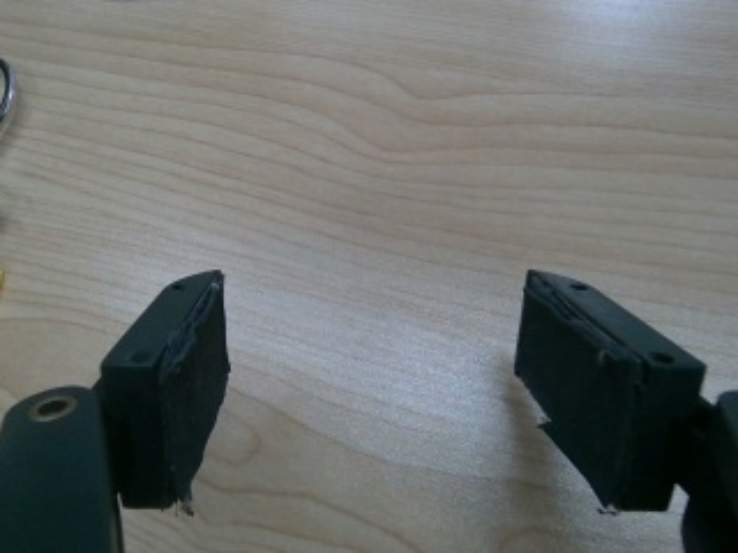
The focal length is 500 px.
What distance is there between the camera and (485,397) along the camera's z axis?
0.116 metres

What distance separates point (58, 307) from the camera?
0.451ft

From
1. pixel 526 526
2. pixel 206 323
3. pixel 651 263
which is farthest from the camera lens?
pixel 651 263

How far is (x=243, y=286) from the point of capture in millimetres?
136

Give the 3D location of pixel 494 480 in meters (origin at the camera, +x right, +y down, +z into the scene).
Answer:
(0.026, 0.043, 0.107)

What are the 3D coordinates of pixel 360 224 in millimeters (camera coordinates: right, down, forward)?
(-3, -15, 143)

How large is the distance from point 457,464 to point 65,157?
16.2 centimetres

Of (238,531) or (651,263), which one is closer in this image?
(238,531)

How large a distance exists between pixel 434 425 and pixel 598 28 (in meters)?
0.147

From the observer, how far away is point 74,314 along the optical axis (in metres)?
0.136

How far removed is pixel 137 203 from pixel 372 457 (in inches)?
4.23

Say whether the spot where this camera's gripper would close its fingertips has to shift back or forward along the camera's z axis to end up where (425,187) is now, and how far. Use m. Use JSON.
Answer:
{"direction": "forward", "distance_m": 0.035}

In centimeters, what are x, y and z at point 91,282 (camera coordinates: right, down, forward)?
(-8.2, 0.2, 14.1)

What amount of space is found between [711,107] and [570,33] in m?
0.051

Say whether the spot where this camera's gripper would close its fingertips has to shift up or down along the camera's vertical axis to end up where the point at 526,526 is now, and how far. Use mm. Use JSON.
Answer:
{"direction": "down", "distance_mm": 44}

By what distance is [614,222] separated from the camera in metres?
0.137

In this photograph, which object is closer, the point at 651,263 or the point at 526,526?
the point at 526,526

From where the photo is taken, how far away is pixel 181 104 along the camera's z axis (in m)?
0.177

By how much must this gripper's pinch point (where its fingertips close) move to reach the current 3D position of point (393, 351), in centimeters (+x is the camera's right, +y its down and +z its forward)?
(0.6, 1.2, 1.1)

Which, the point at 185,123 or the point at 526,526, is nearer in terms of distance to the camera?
the point at 526,526

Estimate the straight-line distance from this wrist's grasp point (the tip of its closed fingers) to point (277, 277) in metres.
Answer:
0.035

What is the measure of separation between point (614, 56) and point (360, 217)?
101 millimetres

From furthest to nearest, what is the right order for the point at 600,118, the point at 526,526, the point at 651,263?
the point at 600,118, the point at 651,263, the point at 526,526

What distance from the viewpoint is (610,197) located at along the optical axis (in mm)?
141

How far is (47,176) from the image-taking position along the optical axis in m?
0.165

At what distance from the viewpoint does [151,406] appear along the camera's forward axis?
0.063 m

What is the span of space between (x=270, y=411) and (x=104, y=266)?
0.231 feet
